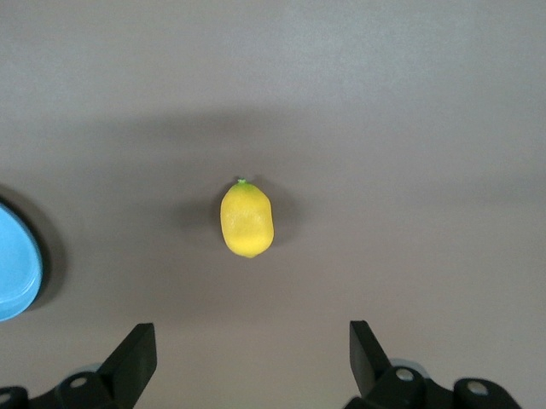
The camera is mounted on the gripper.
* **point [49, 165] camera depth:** 39.9cm
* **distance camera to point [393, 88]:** 36.2cm
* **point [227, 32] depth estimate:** 34.6cm
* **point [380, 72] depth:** 35.6cm
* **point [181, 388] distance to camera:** 52.0cm
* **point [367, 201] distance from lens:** 40.7cm
